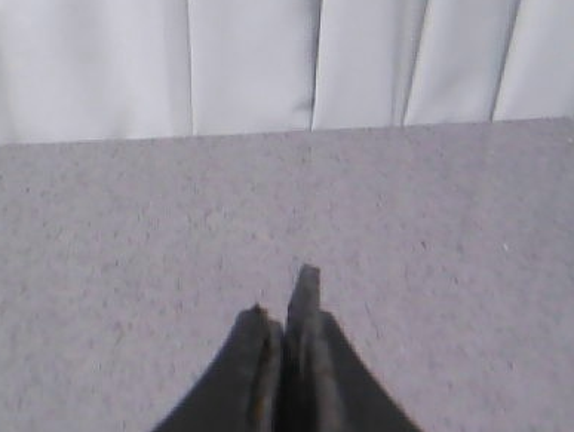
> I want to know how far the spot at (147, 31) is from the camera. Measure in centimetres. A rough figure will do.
approx. 62 cm
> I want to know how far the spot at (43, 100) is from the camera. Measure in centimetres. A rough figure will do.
approx. 65 cm
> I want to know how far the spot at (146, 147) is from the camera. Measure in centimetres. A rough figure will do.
approx. 67 cm
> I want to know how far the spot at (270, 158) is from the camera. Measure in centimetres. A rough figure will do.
approx. 67 cm
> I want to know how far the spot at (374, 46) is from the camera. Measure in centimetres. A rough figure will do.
approx. 66 cm
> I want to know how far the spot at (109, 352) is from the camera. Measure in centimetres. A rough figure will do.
approx. 47 cm
